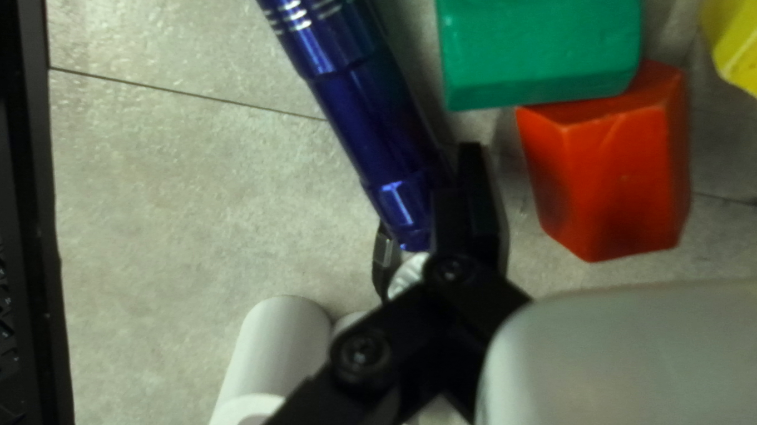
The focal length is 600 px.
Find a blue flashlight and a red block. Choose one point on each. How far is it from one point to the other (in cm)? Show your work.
Blue flashlight: at (351, 91), depth ≈ 14.2 cm
Red block: at (606, 169), depth ≈ 13.7 cm
Difference in the image plane ≈ 6.2 cm
Depth difference = 14.2 - 13.7 = 0.5 cm
Distance = √(difference in the image plane² + depth difference²) = √(6.2² + 0.5²) = 6.2 cm
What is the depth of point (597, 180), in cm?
13.8
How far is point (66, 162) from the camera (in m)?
0.178
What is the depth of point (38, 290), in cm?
20.9
